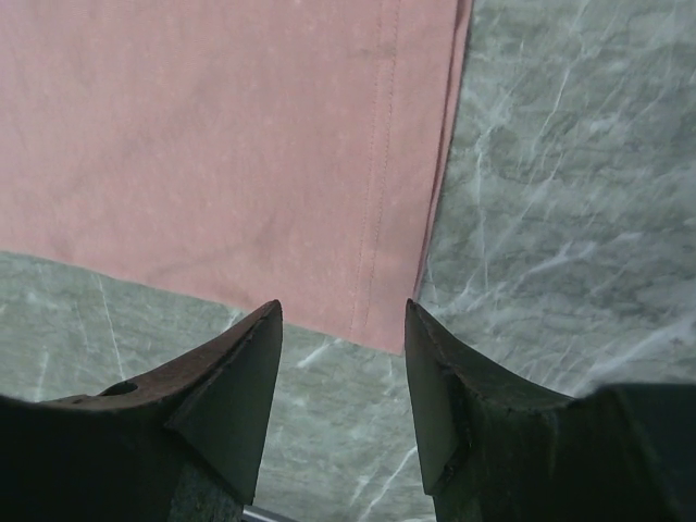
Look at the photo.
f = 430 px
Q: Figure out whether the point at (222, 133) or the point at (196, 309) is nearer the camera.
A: The point at (222, 133), it seems.
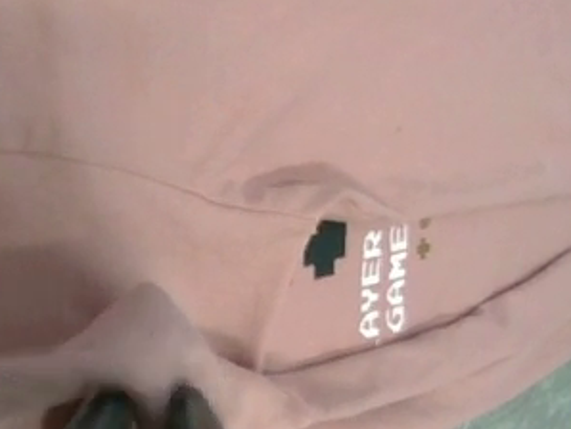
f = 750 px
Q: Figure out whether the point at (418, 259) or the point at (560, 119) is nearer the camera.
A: The point at (418, 259), it seems.
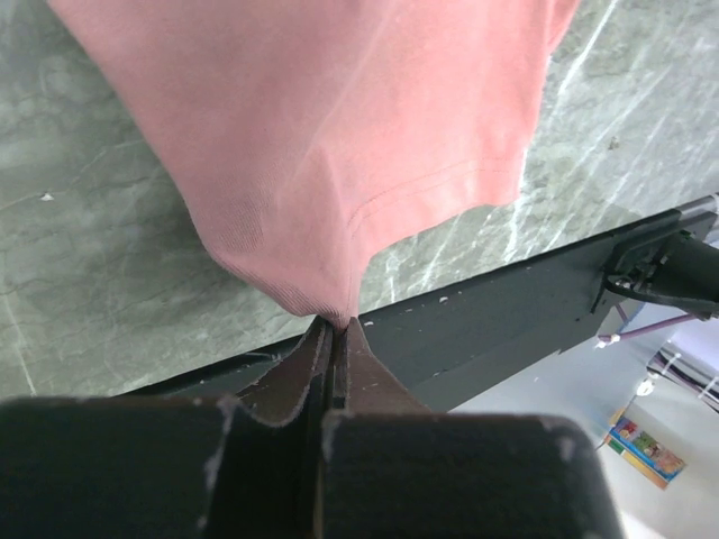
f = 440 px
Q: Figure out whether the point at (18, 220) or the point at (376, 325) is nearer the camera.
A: The point at (18, 220), it seems.
